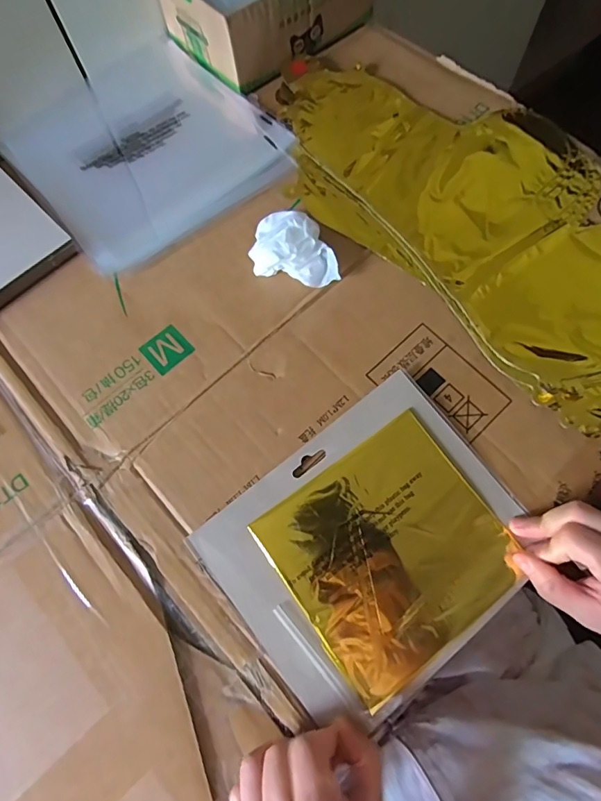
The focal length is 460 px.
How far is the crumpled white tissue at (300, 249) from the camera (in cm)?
37.6
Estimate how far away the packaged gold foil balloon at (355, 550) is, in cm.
31.1
